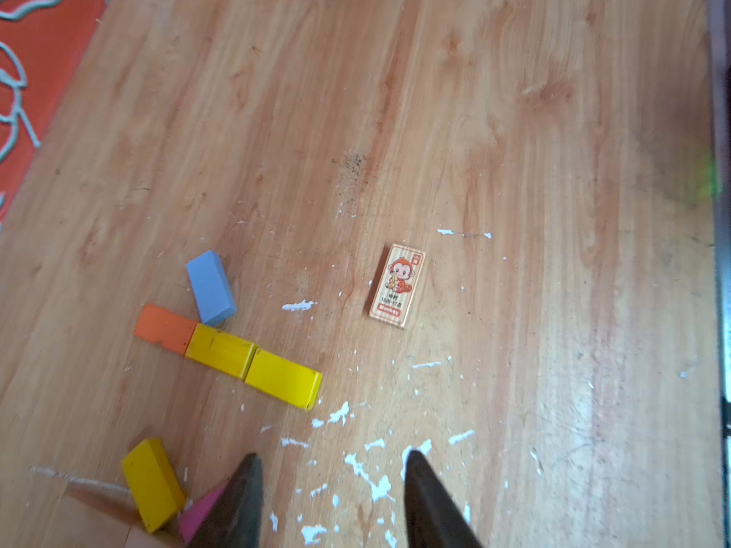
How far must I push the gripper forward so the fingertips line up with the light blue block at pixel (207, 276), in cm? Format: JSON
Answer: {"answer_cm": 22.2}
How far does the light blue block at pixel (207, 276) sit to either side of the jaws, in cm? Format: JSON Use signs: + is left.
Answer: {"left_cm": 11.7}
